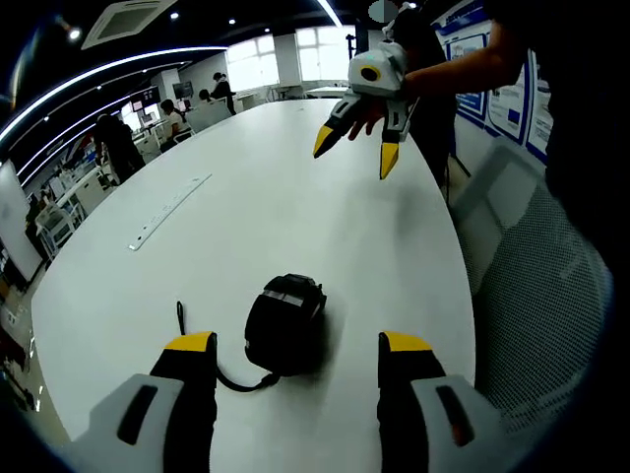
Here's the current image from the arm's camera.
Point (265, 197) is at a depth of 39.3 cm.
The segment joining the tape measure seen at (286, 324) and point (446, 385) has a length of 10.8 cm.
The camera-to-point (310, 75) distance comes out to 449.2 cm.
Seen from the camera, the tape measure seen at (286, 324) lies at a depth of 13.6 cm.
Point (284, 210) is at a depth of 35.8 cm.
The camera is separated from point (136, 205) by 45.9 cm.
